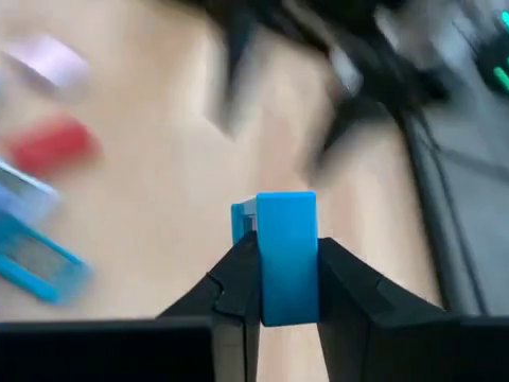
Q1. Tell me which of the small light-blue block at (279, 213) and the red block at (59, 142) sits nearer to the lens.
A1. small light-blue block

Q2. Estimate the red block at (59, 142)'s real width, not how big it looks in the image. Report lengths in m. Digits only.
A2. 0.066

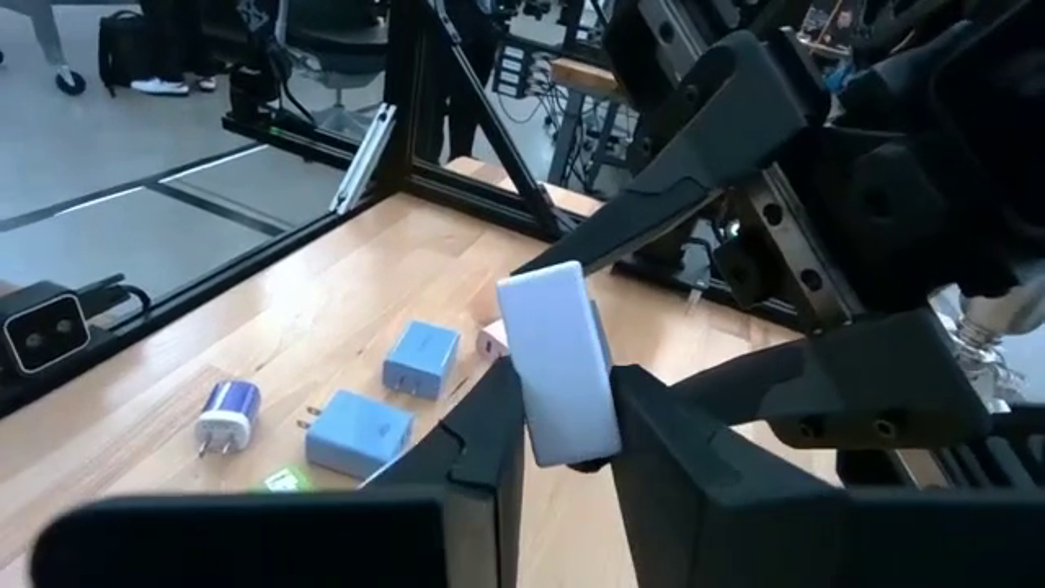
Q3. Estimate the blue block at (418, 361)'s real width, not how big it looks in the image. Report lengths in m. Digits only.
A3. 0.047

